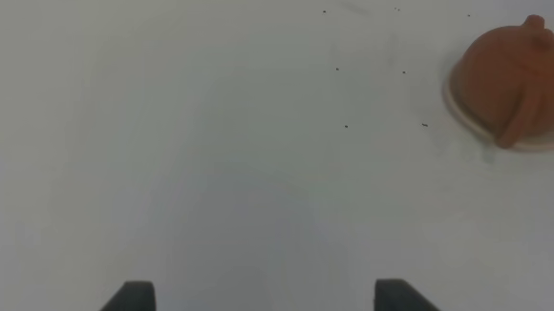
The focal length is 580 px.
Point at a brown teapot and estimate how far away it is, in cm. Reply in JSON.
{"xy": [510, 80], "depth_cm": 39.7}
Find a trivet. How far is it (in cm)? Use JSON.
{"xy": [463, 114], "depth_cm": 42.0}
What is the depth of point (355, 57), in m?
0.452
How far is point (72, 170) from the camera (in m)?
0.391
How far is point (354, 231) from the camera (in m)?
0.369
